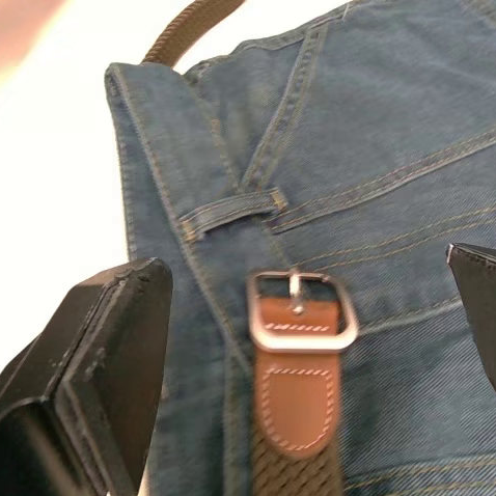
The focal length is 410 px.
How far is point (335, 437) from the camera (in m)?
0.141
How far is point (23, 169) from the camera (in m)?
0.243
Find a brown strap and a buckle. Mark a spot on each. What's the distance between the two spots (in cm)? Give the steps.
Brown strap: at (297, 384), depth ≈ 14.8 cm
Buckle: at (274, 342), depth ≈ 14.9 cm
Difference across the image ≈ 1.7 cm
Depth difference = 14.9 - 14.8 = 0.1 cm
Total distance = √(difference across the image² + depth difference²) = √(1.7² + 0.1²) = 1.7 cm
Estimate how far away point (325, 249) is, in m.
0.189
